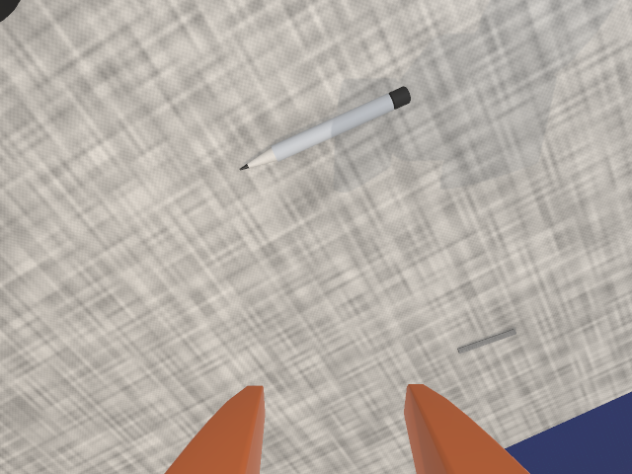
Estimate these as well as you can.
(1) Which object, point (87, 421) or point (13, 55), has more distance to the camera?
Solution: Point (87, 421).
(2) Tell me how far into the scene the pen @ (333, 127) sits, measured from the camera. Round it.
Solution: 23 cm.
(3) Give the depth of point (366, 317) relative to the camera. Round it.
Solution: 29 cm.
(4) What is the depth value of point (136, 350)? Round it.
Solution: 29 cm.
(5) What's the distance to point (10, 360) from the camera position? Round it.
Solution: 28 cm.
(6) Say how far the pen @ (333, 127) is from point (87, 421). Round it.
Solution: 29 cm.
(7) the depth at point (452, 340)? Round it.
Solution: 30 cm.
